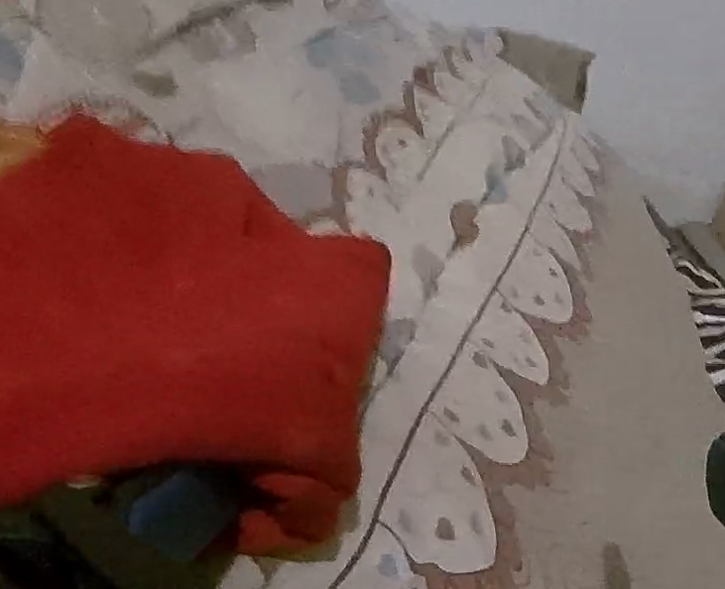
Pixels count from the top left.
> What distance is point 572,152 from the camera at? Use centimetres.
47.3 cm.
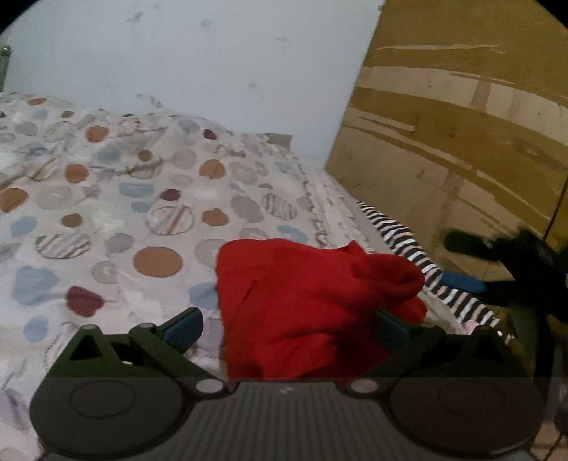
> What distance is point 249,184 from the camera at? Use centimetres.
56.2 cm.
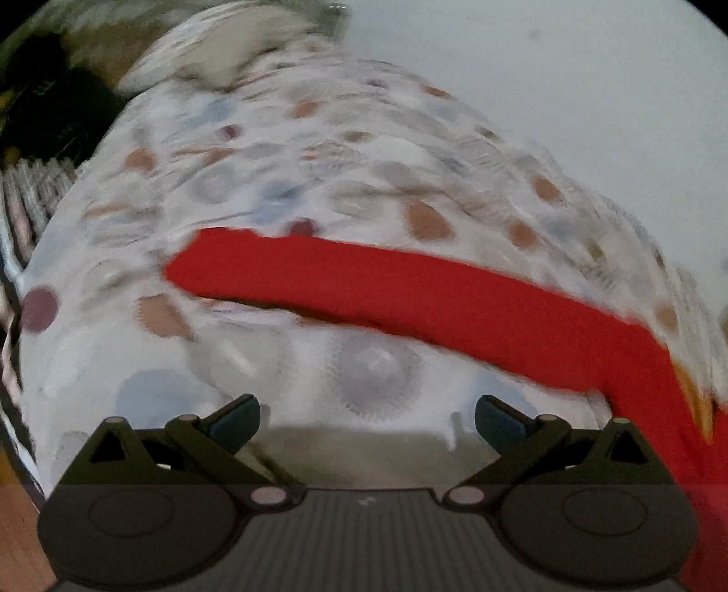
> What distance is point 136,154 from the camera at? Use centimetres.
35.1 cm.
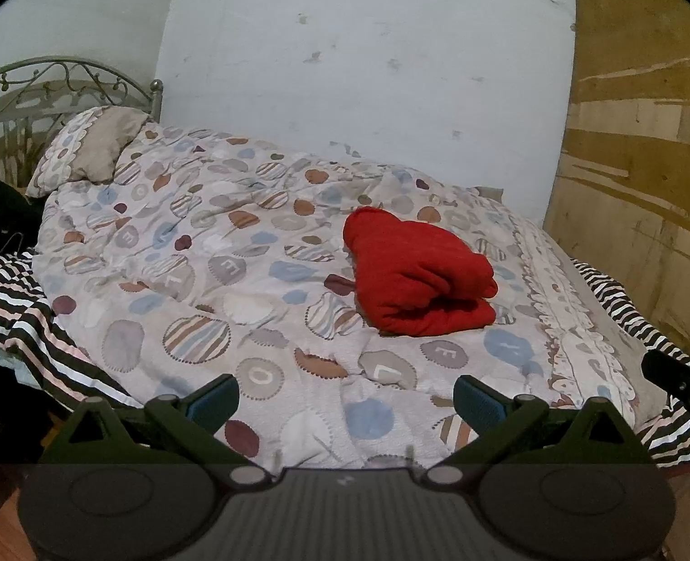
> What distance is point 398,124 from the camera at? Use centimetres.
153.5 cm.
